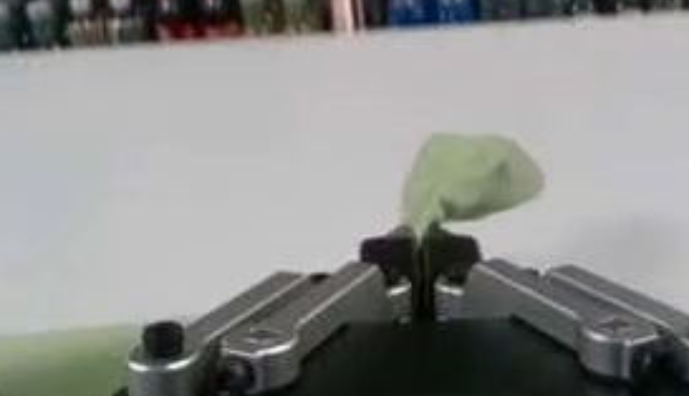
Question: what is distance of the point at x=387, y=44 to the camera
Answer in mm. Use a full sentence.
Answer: The z-distance from the camera to the point at x=387, y=44 is 521 mm.

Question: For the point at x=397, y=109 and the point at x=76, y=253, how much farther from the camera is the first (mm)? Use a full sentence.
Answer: The depth of the point at x=397, y=109 minus the depth of the point at x=76, y=253 comes out to 78 mm.

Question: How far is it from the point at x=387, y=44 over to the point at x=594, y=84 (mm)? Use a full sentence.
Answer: From the point at x=387, y=44 to the point at x=594, y=84 it is 141 mm.

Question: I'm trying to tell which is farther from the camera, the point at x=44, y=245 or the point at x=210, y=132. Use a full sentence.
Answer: Of the two, the point at x=44, y=245 and the point at x=210, y=132, the farther is the point at x=210, y=132.

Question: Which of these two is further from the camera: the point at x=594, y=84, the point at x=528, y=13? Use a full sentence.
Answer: Between the point at x=594, y=84 and the point at x=528, y=13, the more distant from the lens is the point at x=528, y=13.

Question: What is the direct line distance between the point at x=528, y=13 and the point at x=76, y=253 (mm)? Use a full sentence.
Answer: The distance from the point at x=528, y=13 to the point at x=76, y=253 is 1123 mm.

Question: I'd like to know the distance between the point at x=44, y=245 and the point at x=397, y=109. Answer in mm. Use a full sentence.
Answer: The direct distance between the point at x=44, y=245 and the point at x=397, y=109 works out to 182 mm.

